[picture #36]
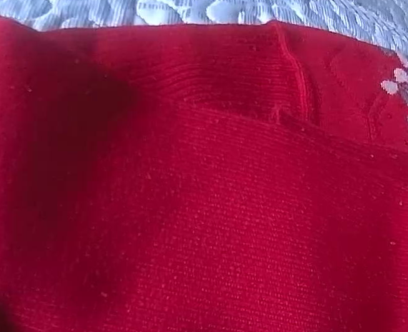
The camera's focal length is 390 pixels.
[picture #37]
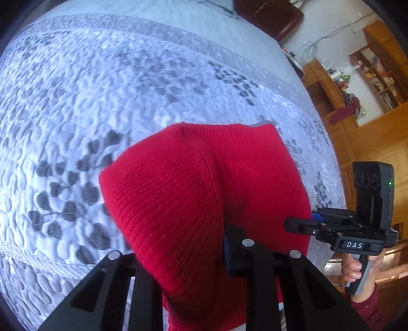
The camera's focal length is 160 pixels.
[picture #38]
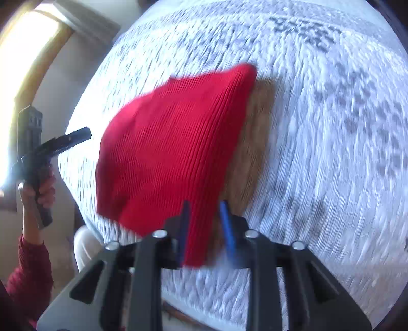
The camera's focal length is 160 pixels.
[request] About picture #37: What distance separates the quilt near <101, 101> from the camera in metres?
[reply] 0.173 m
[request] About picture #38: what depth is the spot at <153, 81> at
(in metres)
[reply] 0.311 m
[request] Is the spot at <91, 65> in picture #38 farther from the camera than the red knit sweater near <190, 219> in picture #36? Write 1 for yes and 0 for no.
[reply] 1
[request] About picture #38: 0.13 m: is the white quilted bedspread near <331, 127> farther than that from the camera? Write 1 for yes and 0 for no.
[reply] 1
